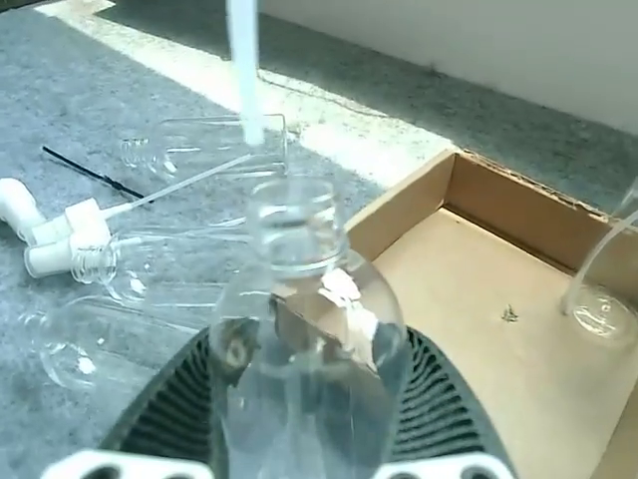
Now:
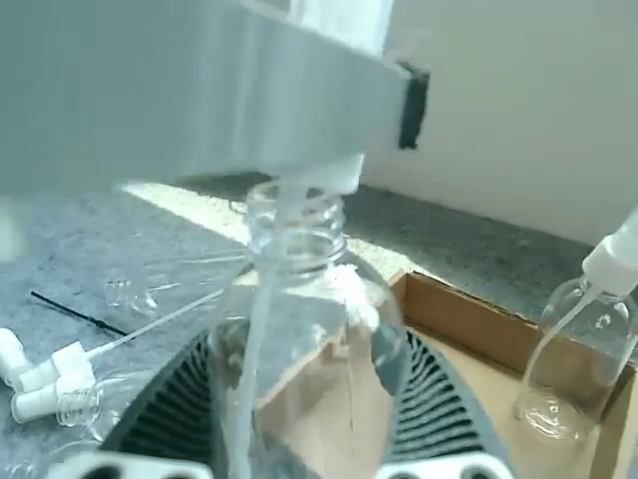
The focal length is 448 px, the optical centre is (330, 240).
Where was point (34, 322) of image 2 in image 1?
[47, 179]
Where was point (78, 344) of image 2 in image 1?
[93, 201]
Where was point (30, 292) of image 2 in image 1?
[41, 148]
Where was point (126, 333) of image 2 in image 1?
[143, 196]
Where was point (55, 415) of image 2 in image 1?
[70, 271]
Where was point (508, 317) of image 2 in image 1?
[569, 206]
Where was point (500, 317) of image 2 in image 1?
[560, 206]
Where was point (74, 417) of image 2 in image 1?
[90, 274]
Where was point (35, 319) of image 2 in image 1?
[48, 176]
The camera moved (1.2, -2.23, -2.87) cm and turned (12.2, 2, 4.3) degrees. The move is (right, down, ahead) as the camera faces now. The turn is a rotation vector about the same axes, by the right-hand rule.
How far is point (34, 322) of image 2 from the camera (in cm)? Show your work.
In image 1: (47, 179)
Lens distortion: small
With the camera's turn undone = (47, 179) rotated by (-12.2, -2, -4.3) degrees = (25, 297)
Parallax in y = 297 - 322 = -25 px
Pixels from centre = 297 - 240 = 57 px
Depth = (focal length * move down - pixels from centre * move ahead) / parallax = (448 * (-2.23) - 57 * (-2.87)) / (-25) = (-999.04 - (-163.59)) / (-25) = -835.45 / (-25) = 33.4 cm
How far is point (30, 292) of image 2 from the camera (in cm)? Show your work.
In image 1: (41, 148)
Lens distortion: small
With the camera's turn undone = (41, 148) rotated by (-12.2, -2, -4.3) degrees = (21, 266)
Parallax in y = 266 - 292 = -26 px
Pixels from centre = 266 - 240 = 26 px
Depth = (focal length * move down - pixels from centre * move ahead) / parallax = (448 * (-2.23) - 26 * (-2.87)) / (-26) = (-999.04 - (-74.62)) / (-26) = -924.42 / (-26) = 35.6 cm
